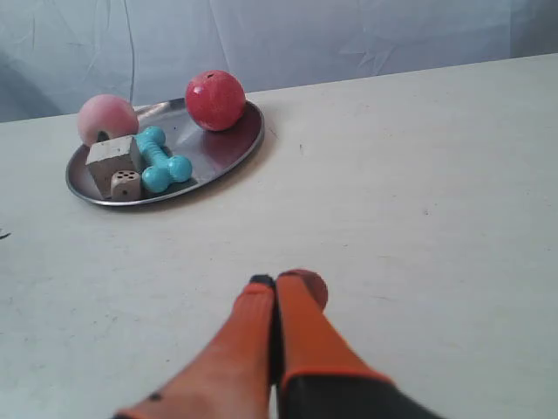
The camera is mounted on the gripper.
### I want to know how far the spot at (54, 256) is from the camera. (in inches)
17.4 in

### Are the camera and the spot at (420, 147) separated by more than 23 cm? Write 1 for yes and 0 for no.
1

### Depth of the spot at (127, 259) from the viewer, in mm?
415 mm

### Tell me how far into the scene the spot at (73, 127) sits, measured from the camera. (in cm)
70.2 cm

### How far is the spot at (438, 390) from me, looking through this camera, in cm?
26.4 cm

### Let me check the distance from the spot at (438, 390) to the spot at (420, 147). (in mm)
272 mm

